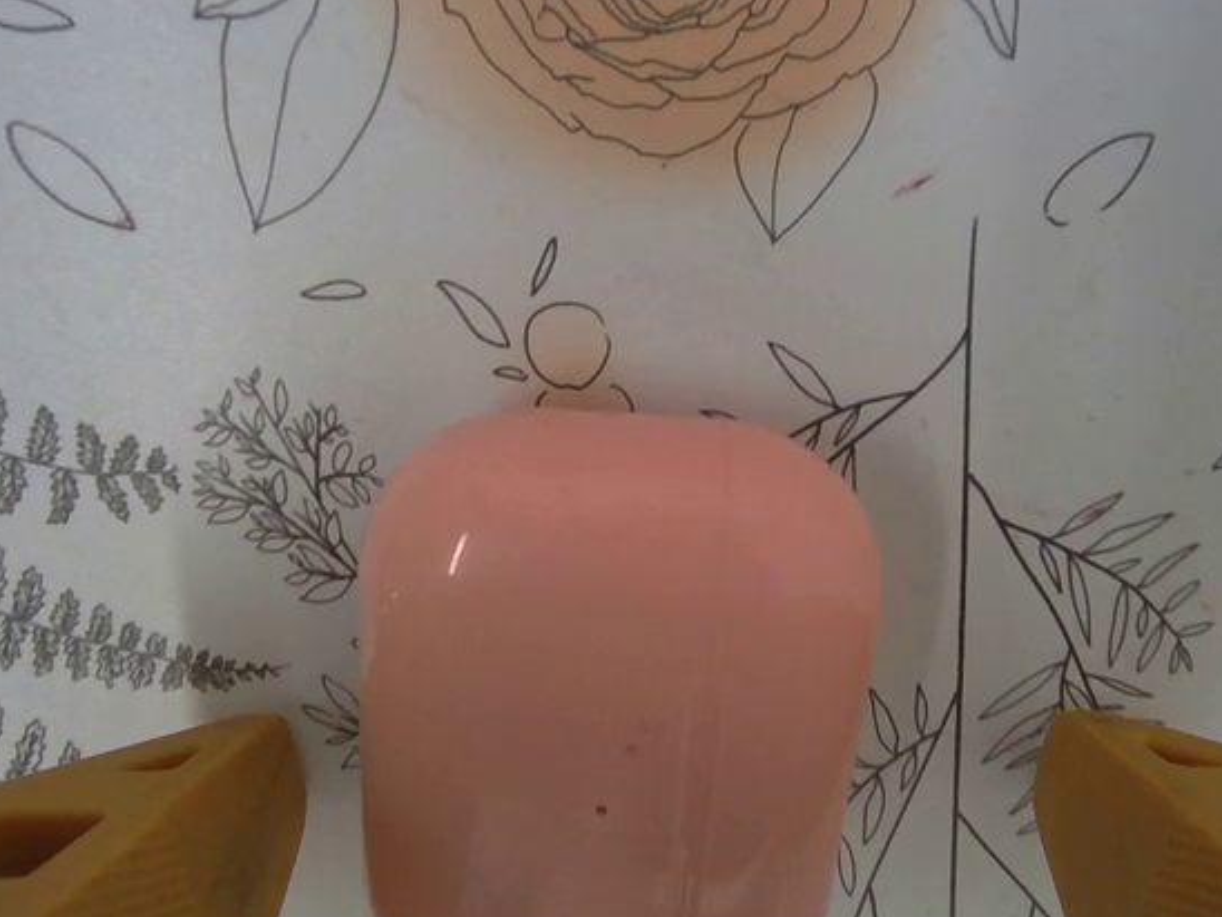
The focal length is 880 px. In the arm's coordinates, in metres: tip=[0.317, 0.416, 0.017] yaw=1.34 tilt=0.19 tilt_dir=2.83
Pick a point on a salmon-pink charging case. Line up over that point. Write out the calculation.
Salmon-pink charging case: pixel (625, 605)
Spot straight below the gripper: (670, 757)
Gap right in the picture ≈ -0.003 m
Gap up in the picture ≈ 0.027 m
Picture right, in the arm's axes = (cos(yaw), sin(yaw)) = (cos(1.34), sin(1.34)) = (0.229, 0.973)
Picture up, in the arm's axes = (-sin(yaw), cos(yaw)) = (-0.973, 0.229)
Move = gap right × picture right + gap up × picture up = -0.003 × (0.229, 0.973) + 0.027 × (-0.973, 0.229) = (-0.027, 0.003) m
New position = tip + move = (0.317, 0.416) + (-0.027, 0.003) = (0.290, 0.419) m
Distance to move = √((-0.027)² + 0.003²) = 0.027 m
Lined up to begin with (within 0.02 m)? 0.027 ≥ 0.02, so no
